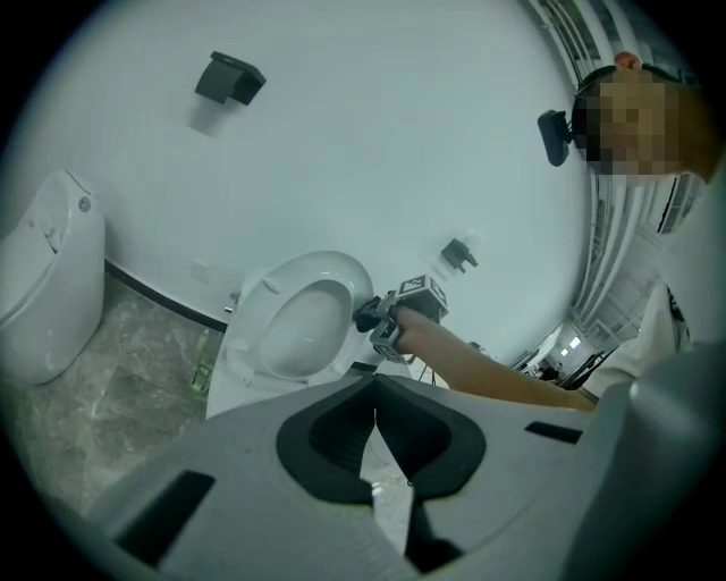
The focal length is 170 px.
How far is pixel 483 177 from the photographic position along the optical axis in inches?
24.02

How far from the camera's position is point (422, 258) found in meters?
0.802

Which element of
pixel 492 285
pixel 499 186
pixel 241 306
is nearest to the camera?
pixel 241 306

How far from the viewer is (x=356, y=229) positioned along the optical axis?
65.3cm

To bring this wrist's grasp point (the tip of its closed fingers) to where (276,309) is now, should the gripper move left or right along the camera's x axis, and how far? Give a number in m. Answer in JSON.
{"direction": "left", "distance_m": 0.214}

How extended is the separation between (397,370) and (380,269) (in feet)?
1.854

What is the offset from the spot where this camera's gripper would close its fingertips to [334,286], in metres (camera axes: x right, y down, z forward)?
(-0.092, -0.064, 0.302)

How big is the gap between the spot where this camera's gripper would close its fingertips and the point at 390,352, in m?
0.182

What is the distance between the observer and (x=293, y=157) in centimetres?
44.7

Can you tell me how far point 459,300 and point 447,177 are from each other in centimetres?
75.6

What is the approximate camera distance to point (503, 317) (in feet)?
4.528

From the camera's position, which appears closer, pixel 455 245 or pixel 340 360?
pixel 340 360

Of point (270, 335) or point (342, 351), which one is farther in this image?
point (342, 351)

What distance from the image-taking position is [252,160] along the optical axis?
41.3 cm

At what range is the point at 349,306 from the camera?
0.438m

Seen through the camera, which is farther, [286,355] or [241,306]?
[286,355]

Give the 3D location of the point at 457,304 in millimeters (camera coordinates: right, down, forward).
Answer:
(600, 94, 1083)

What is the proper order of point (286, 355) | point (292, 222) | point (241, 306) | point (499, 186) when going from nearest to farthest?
point (241, 306), point (286, 355), point (292, 222), point (499, 186)

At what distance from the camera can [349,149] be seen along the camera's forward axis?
18.65 inches

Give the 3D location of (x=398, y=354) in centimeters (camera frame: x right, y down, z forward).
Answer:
(5.1, 10.8, 27.8)

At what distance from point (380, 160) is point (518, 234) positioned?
0.962 m

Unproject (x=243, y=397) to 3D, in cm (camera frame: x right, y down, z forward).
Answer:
(-34.5, 29.5, 36.5)

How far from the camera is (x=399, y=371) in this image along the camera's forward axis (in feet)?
2.895

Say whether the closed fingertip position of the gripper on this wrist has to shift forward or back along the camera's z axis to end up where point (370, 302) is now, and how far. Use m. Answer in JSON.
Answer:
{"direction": "forward", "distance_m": 0.323}

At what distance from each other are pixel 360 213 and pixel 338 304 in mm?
373

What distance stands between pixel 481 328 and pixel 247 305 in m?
1.692

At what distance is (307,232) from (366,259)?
27.1cm
